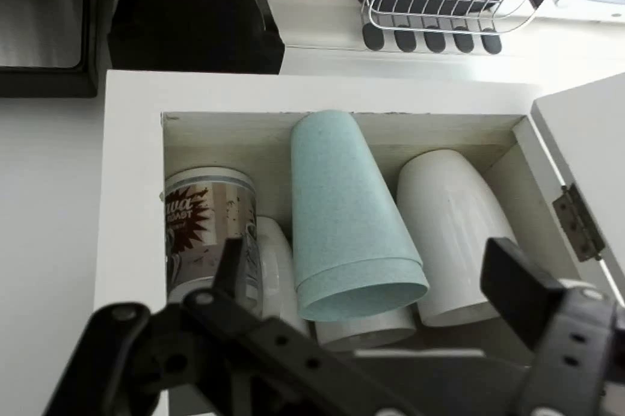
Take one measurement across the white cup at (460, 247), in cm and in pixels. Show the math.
Physical size ≈ 15.7 cm
Opposite edges: (441, 150), (476, 321)
Apparent size = √((476 - 441)² + (321 - 150)²) = 175 px
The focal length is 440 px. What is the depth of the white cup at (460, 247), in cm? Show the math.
Distance = focal length · physical size / apparent size = 440 · 15.7 / 175 = 39.5 cm
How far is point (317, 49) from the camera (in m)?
0.830
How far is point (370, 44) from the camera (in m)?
0.815
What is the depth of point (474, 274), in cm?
35.1
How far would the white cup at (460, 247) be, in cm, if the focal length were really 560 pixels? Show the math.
Distance = focal length · physical size / apparent size = 560 · 15.7 / 175 = 50.2 cm
